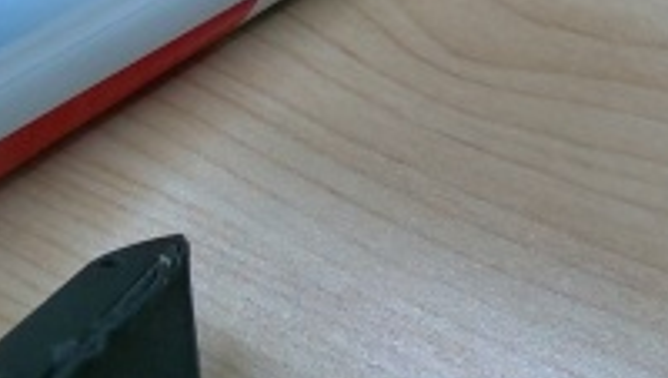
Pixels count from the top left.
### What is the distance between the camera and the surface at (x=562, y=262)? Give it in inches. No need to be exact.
4 in

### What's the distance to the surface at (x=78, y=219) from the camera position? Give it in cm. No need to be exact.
12 cm

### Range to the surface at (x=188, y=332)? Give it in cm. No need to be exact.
9 cm

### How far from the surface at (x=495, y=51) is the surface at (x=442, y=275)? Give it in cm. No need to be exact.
5 cm

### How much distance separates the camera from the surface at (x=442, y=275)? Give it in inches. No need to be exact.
4 in

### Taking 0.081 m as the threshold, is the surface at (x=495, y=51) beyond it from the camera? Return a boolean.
true

